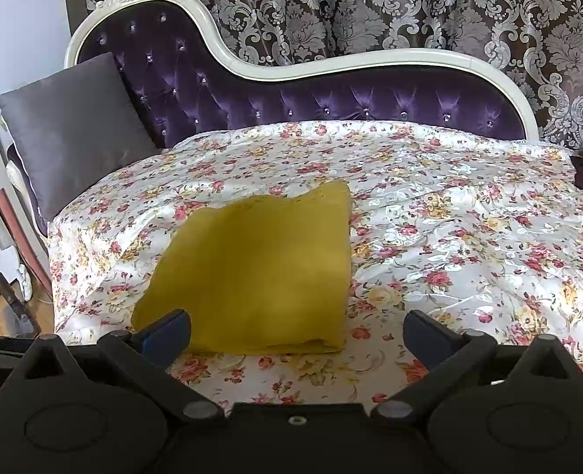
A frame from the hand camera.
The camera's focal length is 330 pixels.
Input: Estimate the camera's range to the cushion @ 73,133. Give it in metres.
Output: roughly 0.620 metres
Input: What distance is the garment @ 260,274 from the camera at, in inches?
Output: roughly 11.9 inches
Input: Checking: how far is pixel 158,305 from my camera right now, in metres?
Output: roughly 0.285 metres
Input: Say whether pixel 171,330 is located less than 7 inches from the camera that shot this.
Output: yes
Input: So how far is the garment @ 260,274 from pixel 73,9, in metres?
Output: roughly 1.099 metres
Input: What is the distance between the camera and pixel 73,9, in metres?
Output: roughly 0.690 metres
